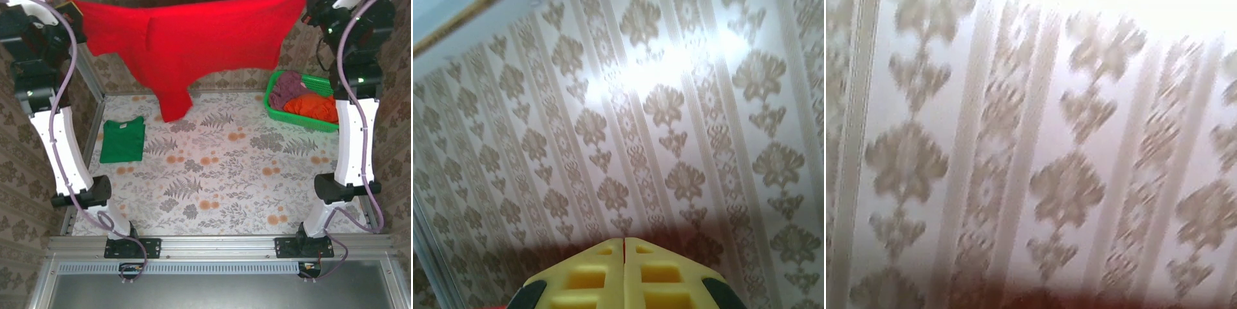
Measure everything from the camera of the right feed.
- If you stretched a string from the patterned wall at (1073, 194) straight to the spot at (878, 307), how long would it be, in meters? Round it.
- 0.21 m
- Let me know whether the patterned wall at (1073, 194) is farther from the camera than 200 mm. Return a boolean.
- true
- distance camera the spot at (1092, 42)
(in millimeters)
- 423 mm
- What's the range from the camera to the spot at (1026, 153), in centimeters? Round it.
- 44 cm
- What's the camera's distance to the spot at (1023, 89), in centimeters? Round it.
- 43 cm
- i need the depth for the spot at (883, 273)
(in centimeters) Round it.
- 45 cm
